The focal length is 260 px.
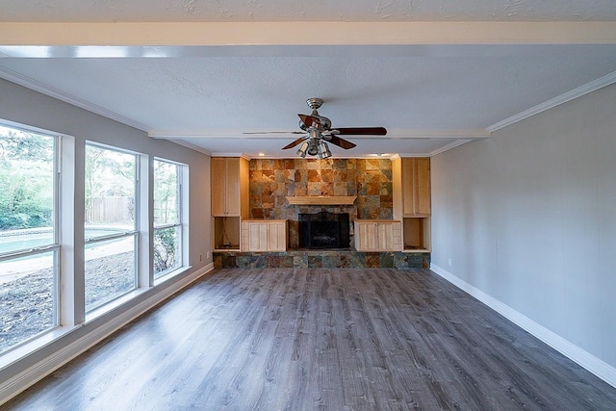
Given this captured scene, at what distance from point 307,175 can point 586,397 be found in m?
5.56

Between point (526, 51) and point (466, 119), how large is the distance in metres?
1.92

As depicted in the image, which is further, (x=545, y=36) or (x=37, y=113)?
(x=37, y=113)

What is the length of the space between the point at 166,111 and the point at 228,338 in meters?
2.69

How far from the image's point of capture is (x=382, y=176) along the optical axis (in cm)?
661

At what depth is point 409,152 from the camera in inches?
227

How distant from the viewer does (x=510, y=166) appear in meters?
3.43

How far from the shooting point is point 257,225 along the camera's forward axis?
6078mm

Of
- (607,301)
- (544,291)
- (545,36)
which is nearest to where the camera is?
(545,36)

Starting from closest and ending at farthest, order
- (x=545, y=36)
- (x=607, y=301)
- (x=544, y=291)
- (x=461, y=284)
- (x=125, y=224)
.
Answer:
(x=545, y=36), (x=607, y=301), (x=544, y=291), (x=125, y=224), (x=461, y=284)

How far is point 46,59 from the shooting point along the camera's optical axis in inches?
75.9

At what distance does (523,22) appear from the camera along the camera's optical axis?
1553 millimetres

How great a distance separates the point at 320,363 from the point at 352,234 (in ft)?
13.9

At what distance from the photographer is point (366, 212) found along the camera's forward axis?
21.6 ft

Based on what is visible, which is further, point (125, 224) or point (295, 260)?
point (295, 260)

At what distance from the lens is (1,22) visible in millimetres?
1563

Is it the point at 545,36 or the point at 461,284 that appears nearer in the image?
the point at 545,36

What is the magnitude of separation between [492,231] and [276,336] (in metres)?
3.31

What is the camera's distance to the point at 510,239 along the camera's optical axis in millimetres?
3438

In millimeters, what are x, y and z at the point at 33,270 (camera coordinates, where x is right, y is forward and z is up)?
(-2519, 2426, -600)

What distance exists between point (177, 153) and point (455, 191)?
500 cm

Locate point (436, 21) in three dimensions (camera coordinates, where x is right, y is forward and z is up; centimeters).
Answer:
(75, 155, 108)

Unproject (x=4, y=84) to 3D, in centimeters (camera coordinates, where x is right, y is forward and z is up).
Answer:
(-243, 211, 97)
